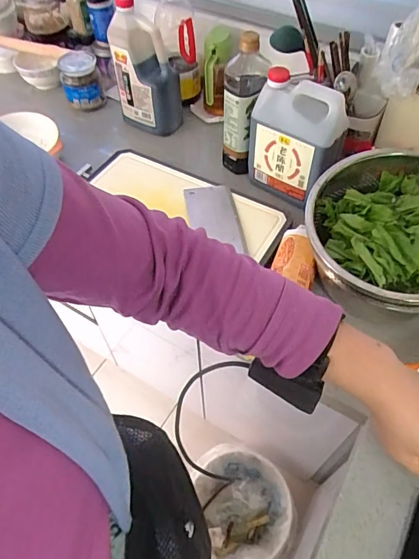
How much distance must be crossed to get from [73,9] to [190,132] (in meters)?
0.408

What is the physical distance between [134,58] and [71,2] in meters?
0.300

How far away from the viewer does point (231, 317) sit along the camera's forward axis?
13.61 inches

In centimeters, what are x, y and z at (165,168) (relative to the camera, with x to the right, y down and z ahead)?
(-9.3, -23.5, 89.4)

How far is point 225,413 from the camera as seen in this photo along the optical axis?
121.9cm

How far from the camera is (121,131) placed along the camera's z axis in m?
1.046

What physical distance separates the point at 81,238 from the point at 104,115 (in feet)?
2.887

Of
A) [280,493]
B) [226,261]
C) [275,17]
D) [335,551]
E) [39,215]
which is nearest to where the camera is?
[39,215]

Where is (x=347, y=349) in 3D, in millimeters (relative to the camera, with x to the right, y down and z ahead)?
(114, 57, 351)

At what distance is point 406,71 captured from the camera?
66.0 cm

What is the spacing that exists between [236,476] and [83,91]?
39.37 inches

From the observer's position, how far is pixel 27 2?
1042 mm

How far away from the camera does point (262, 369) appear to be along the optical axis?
399 millimetres

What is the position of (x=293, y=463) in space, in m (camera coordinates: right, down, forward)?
(0.222, 0.489, 1.138)

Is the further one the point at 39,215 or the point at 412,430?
the point at 412,430

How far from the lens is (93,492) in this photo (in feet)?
0.966

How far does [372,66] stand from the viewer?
77.0 cm

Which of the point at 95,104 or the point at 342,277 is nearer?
the point at 342,277

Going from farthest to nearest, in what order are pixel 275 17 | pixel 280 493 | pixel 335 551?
pixel 280 493 > pixel 275 17 > pixel 335 551

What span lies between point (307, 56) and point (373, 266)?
1.600 feet

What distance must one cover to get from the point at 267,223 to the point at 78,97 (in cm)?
55.9

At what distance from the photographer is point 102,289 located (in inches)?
11.96

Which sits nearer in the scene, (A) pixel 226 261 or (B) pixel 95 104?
(A) pixel 226 261
